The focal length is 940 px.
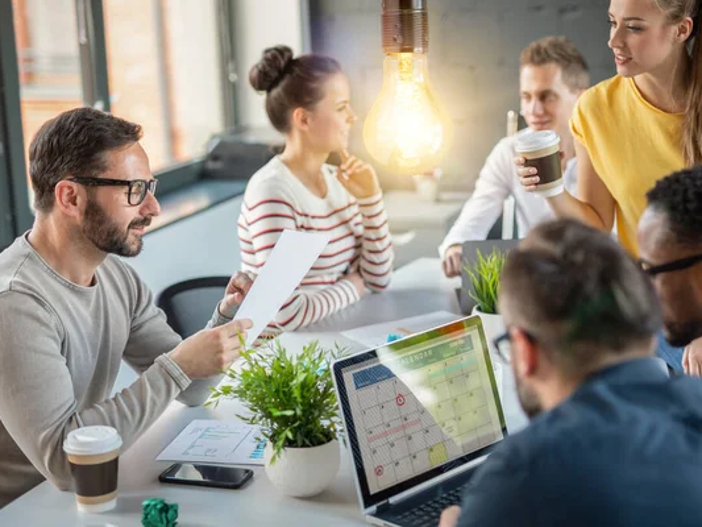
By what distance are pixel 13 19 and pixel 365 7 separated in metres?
1.82

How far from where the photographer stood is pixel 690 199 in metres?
1.49

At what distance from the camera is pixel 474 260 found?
2.56m

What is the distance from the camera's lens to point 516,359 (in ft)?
3.65

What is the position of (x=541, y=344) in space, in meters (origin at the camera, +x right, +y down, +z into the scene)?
(0.22, 0.09, 1.07)

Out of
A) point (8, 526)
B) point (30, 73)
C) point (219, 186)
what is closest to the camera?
point (8, 526)

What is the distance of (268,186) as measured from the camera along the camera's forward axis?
2.65m

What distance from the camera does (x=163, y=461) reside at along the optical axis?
1.70 meters

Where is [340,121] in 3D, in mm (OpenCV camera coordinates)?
(-32, -423, 2818)

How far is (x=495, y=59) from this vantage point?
4122 millimetres

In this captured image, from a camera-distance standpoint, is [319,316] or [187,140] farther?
[187,140]

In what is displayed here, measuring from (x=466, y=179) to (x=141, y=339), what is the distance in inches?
99.1

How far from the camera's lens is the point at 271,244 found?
102 inches

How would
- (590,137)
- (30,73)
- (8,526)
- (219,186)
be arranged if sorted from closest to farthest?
(8,526)
(590,137)
(30,73)
(219,186)

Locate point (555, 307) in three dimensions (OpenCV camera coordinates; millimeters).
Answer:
(227, 49, 1051)

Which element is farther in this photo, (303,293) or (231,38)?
(231,38)

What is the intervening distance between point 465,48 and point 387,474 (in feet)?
9.69

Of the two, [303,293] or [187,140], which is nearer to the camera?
[303,293]

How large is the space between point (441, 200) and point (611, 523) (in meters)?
3.38

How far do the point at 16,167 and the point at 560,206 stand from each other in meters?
1.74

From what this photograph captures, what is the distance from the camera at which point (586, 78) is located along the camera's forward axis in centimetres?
327

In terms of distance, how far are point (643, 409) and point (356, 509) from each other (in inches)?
25.9

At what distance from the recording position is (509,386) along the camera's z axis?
203 centimetres
